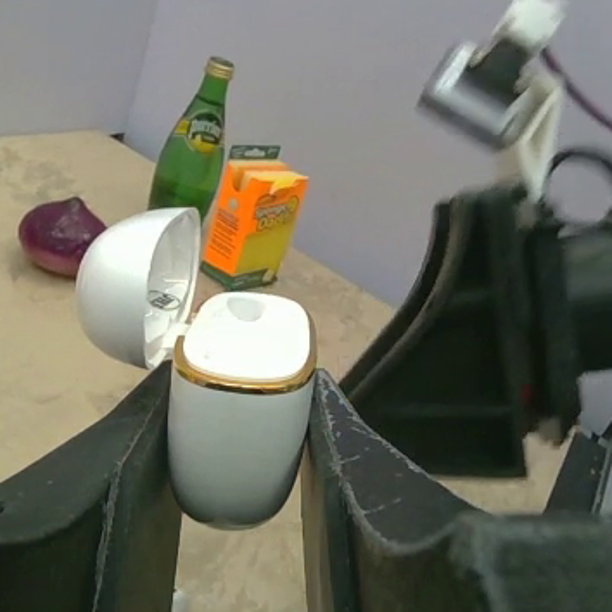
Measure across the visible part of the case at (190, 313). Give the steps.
Real size ≈ 5.8 cm
Opposite edges: (135, 214), (289, 491)
Size in the image = √((289 − 135)² + (491 − 214)²) = 317 px
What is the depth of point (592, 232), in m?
0.257
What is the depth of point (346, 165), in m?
0.798
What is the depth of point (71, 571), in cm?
5.8
